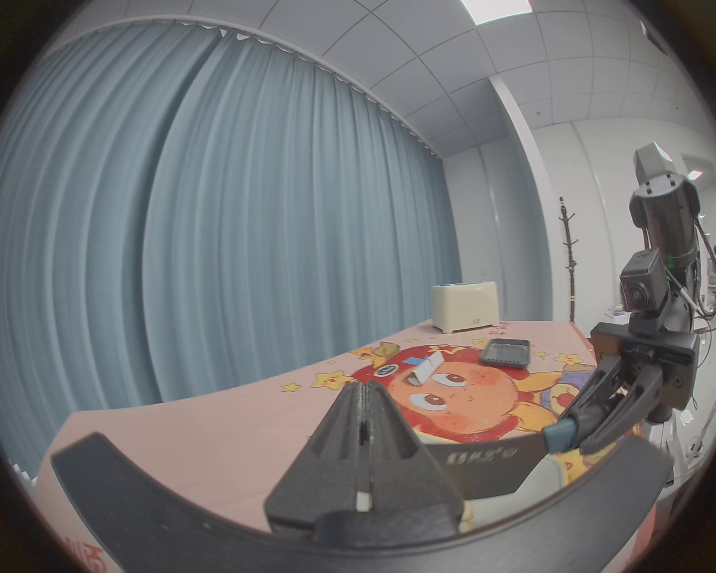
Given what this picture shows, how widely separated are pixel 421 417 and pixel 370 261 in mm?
1171

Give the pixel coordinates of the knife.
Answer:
[485, 465]

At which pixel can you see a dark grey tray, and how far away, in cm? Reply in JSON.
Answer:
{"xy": [506, 350], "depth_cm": 37.0}

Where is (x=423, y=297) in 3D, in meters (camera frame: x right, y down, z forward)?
(0.647, 0.115, 1.821)

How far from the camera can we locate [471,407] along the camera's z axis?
0.726 feet

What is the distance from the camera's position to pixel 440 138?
2191 mm

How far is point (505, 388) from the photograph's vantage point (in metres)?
0.244

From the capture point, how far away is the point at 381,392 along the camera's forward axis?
7.6 cm

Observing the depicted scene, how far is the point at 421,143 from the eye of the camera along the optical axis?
2.215 metres

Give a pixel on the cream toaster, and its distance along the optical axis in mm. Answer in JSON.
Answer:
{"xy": [464, 305], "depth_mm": 597}

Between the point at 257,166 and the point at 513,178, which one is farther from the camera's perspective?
the point at 513,178

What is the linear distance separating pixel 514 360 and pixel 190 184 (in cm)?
120.7

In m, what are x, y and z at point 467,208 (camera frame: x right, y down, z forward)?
(1.624, -1.123, 2.513)

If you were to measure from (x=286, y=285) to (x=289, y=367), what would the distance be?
40.7 centimetres

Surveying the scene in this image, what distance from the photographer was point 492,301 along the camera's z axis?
23.49 inches

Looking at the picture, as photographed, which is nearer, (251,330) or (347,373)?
(347,373)

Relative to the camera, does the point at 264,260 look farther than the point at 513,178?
No

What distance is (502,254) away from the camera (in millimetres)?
2240

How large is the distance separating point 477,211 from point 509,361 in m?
2.820

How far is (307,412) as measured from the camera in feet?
0.832
